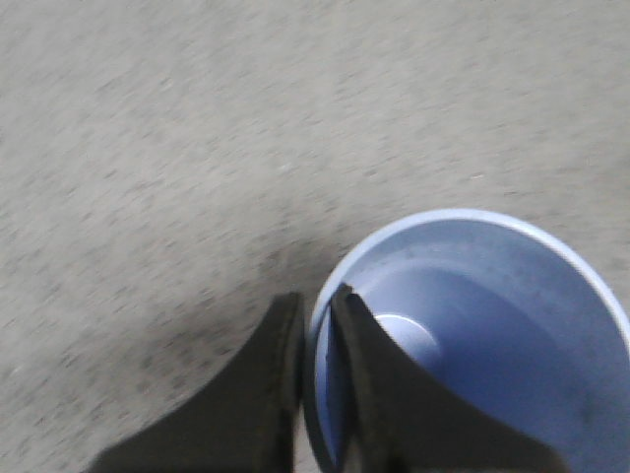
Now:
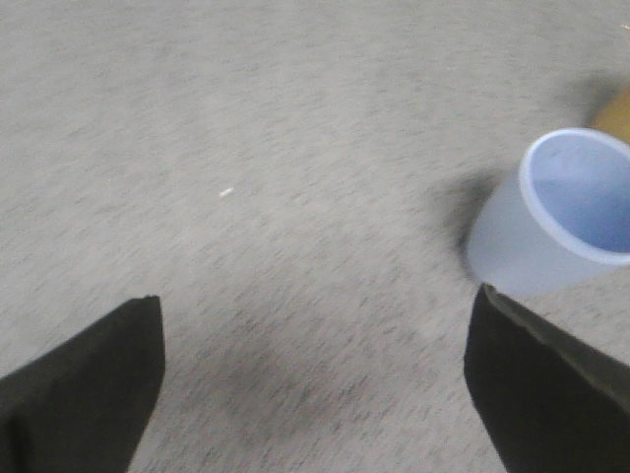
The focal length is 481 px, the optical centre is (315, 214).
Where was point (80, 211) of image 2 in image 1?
[118, 185]
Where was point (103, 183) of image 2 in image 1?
[145, 151]
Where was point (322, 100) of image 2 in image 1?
[408, 52]
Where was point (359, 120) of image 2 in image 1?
[454, 79]
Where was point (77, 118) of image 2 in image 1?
[113, 68]
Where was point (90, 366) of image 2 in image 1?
on the gripper
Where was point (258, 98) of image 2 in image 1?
[330, 47]
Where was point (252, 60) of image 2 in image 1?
[322, 0]
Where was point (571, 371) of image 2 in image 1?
on the gripper
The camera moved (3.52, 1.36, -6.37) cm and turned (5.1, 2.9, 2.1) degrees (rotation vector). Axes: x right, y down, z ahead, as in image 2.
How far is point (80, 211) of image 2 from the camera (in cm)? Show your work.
Match in image 1: (118, 185)
Lens distortion: small
Without the rotation = (118, 185) rotated by (-5.1, -2.9, -2.1) degrees = (89, 236)
Parallax in y = 236 - 211 = 25 px
Pixels from centre = 236 - 214 = 22 px
Depth = (focal length × move down - pixels from centre × move ahead) / parallax = (481 × 1.36 - 22 × (-6.37)) / 25 = (654.16 - (-140.14)) / 25 = 794.3 / 25 = 31.8 cm
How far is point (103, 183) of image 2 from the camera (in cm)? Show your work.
Match in image 1: (145, 151)
Lens distortion: small
Without the rotation = (145, 151) rotated by (-5.1, -2.9, -2.1) degrees = (117, 200)
Parallax in y = 200 - 183 = 17 px
Pixels from centre = 200 - 214 = -14 px
Depth = (focal length × move down - pixels from centre × move ahead) / parallax = (481 × 1.36 - (-14) × (-6.37)) / 17 = (654.16 - 89.18) / 17 = 564.98 / 17 = 33.2 cm
